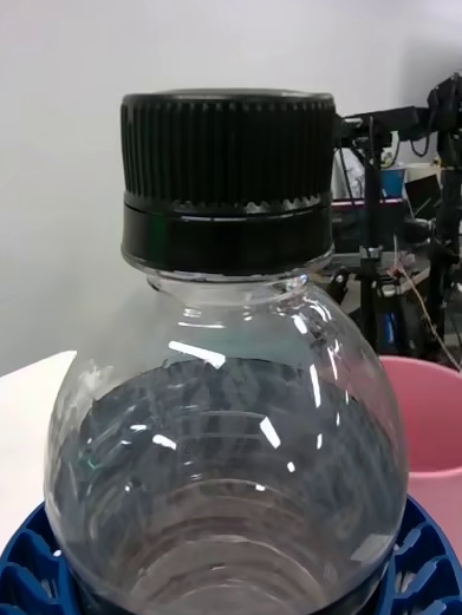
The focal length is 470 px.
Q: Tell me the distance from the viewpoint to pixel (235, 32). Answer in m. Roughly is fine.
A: 1.84
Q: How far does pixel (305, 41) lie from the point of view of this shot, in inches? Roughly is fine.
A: 84
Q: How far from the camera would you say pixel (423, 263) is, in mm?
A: 1721
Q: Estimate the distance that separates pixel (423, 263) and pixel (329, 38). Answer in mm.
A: 1259
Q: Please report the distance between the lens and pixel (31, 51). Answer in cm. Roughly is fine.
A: 133
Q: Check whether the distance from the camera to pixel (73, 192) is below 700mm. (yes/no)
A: no
